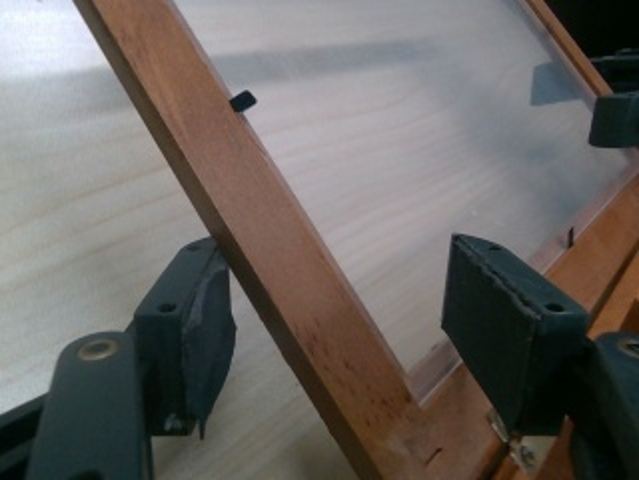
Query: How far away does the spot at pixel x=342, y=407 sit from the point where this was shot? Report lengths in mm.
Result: Somewhere near 78 millimeters.
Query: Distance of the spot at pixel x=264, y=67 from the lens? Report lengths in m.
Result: It's 0.222 meters away.
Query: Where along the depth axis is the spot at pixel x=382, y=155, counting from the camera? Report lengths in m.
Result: 0.226 meters from the camera.
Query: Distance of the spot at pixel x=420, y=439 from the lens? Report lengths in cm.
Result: I'd estimate 8.1 centimeters.
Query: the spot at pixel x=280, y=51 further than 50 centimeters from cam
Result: No
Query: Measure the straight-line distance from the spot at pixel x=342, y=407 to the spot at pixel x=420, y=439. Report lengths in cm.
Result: It's about 1.6 centimeters.
